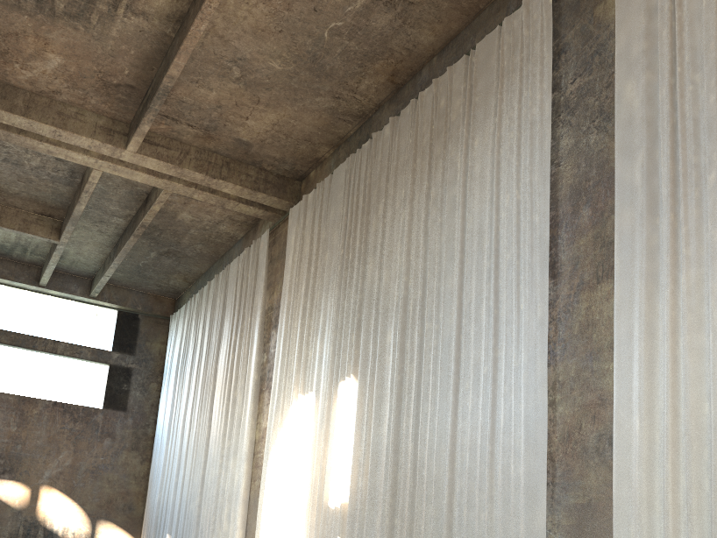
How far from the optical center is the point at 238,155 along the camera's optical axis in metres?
15.9

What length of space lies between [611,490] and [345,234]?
7.49 metres

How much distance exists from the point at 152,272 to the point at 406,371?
13182 mm

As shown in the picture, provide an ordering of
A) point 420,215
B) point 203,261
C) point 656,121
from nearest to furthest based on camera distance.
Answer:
point 656,121 < point 420,215 < point 203,261

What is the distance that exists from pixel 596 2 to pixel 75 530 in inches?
738

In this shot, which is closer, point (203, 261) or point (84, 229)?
point (84, 229)

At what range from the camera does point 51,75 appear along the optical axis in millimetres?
13887

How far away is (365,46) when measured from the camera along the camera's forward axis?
1264cm

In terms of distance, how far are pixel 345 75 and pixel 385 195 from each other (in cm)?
221

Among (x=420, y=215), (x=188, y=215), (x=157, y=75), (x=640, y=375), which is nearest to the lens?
(x=640, y=375)

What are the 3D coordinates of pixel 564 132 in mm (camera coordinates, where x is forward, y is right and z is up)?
(9317, 2387, 1550)

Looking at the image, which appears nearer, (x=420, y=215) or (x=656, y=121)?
(x=656, y=121)

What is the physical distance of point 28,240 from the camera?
20655 mm

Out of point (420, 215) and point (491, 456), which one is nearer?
point (491, 456)

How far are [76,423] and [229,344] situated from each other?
23.0 feet

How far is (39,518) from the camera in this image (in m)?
20.5

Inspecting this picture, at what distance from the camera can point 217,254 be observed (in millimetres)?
20601

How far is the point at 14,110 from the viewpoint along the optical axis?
46.3 ft

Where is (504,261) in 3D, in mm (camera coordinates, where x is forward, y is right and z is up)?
(9378, 1745, 79)

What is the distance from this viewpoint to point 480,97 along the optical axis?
10.9m

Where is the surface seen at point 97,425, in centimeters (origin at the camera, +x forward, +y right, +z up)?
(2207, -766, -455)

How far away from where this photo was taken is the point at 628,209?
25.7ft

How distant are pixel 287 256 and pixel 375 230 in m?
3.68
